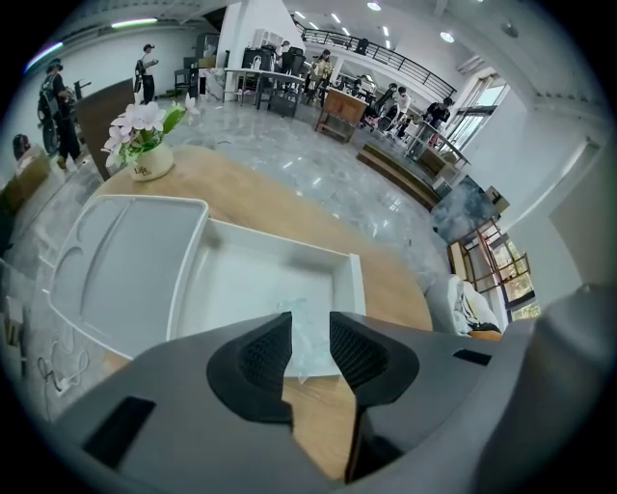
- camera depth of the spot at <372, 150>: 80 inches
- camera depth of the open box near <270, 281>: 9 inches
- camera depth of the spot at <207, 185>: 12 inches
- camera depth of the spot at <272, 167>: 47 inches
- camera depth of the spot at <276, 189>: 14 inches
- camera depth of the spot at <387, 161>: 81 inches
